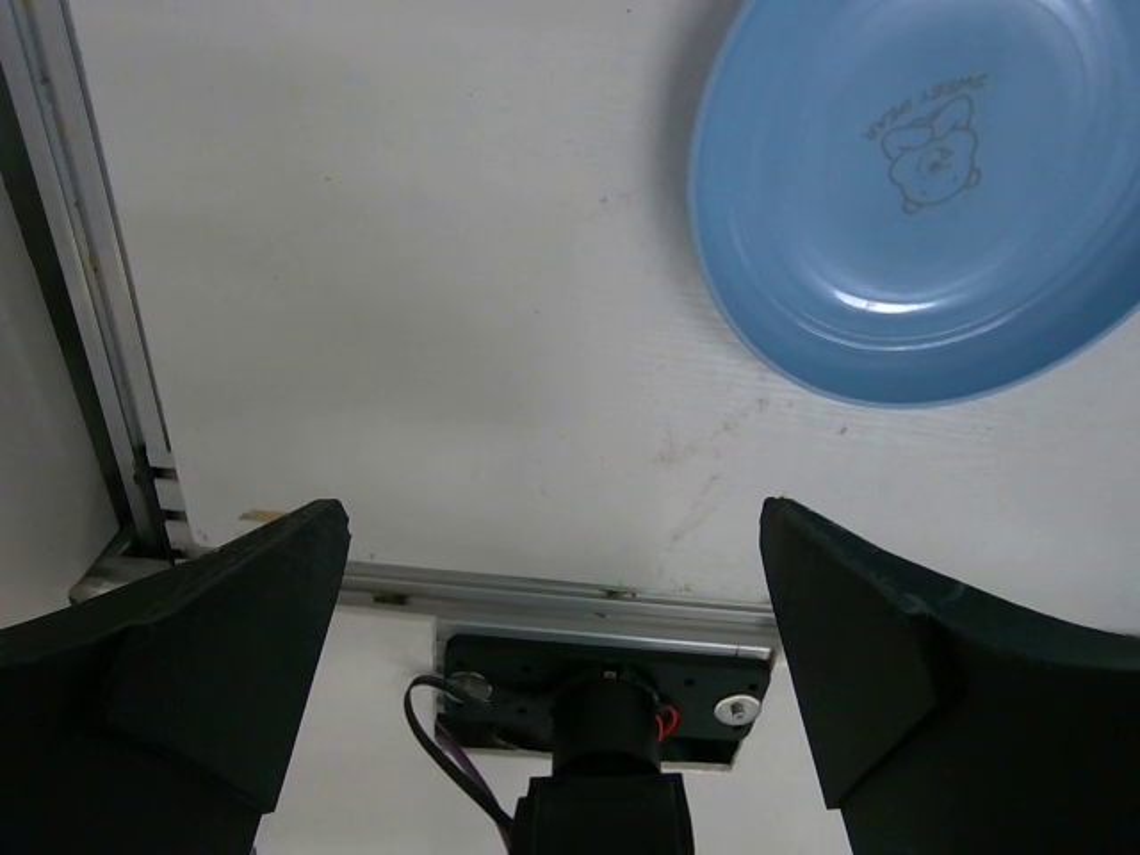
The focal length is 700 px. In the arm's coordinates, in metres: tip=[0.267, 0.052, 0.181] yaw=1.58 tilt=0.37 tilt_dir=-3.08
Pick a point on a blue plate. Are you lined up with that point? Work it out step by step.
Blue plate: at (916, 170)
Where the gripper would land: (568, 277)
Gap right in the picture: about 0.135 m
Gap up in the picture: about 0.043 m
Picture right, in the arm's axes = (cos(yaw), sin(yaw)) = (cos(1.58), sin(1.58)) = (-0.009, 1.000)
Picture up, in the arm's axes = (-sin(yaw), cos(yaw)) = (-1.000, -0.009)
Move = gap right * picture right + gap up * picture up = 0.135 * (-0.009, 1.000) + 0.043 * (-1.000, -0.009) = (-0.044, 0.135) m
Target = tip + move = (0.267, 0.052) + (-0.044, 0.135) = (0.223, 0.187) m
Length of the move = sqrt((-0.044)^2 + 0.135^2) = 0.142 m
Lined up (within 0.02 m)? 0.142 >= 0.02, so no
